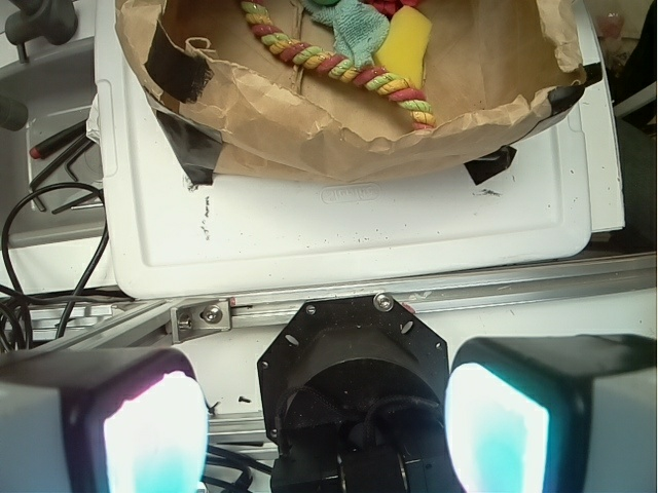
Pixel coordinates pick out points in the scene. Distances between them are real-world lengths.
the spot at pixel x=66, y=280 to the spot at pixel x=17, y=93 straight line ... 192 mm
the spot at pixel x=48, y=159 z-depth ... 298 mm
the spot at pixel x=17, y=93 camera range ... 297 mm
